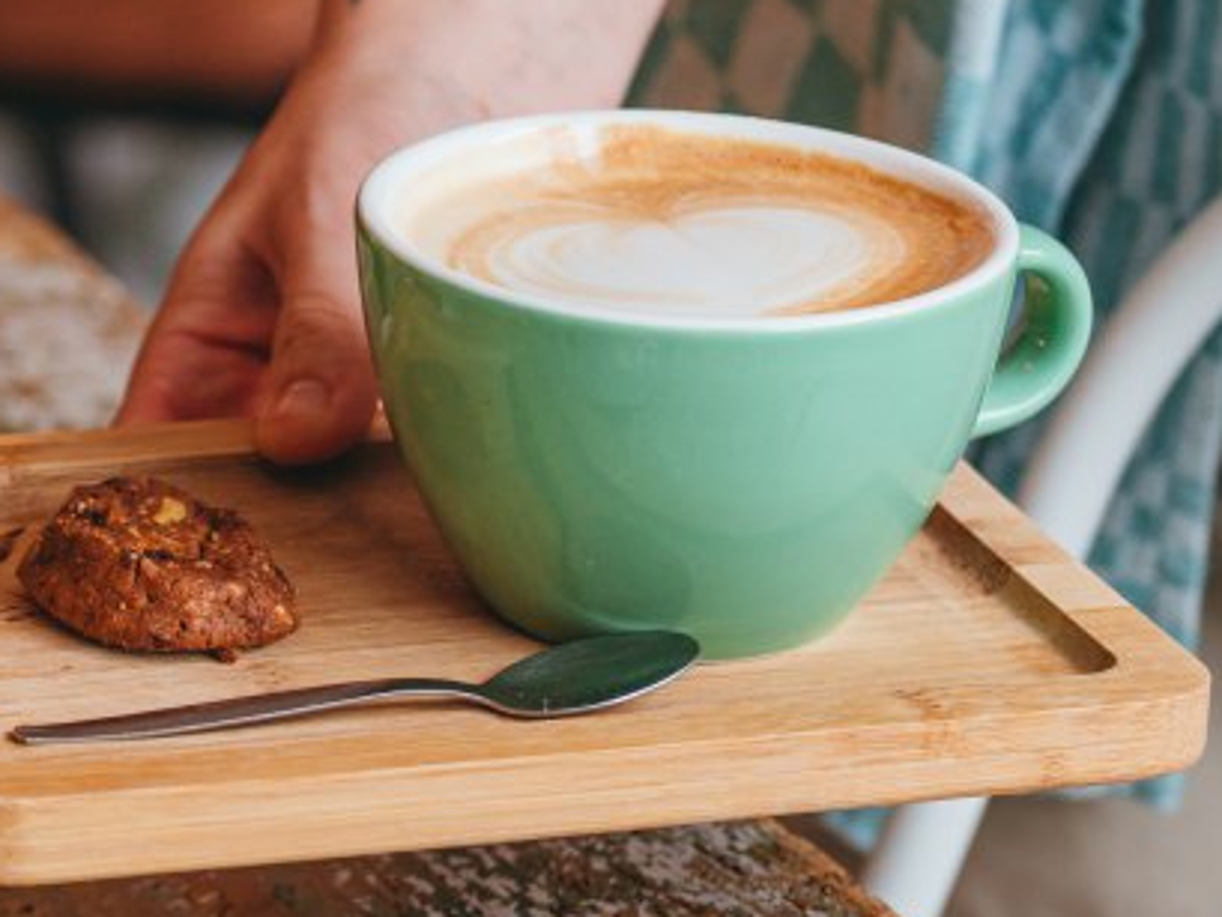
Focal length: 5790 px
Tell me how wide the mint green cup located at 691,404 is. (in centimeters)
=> approx. 11.3 centimeters
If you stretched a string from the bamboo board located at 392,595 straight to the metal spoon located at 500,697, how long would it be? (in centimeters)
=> approx. 5.8 centimeters
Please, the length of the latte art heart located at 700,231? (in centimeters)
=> approx. 10.2 centimeters
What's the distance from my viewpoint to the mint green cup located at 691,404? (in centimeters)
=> approx. 97.6 centimeters
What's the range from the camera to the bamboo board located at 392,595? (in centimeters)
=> approx. 102.9 centimeters
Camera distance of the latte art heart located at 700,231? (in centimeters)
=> approx. 102.5 centimeters
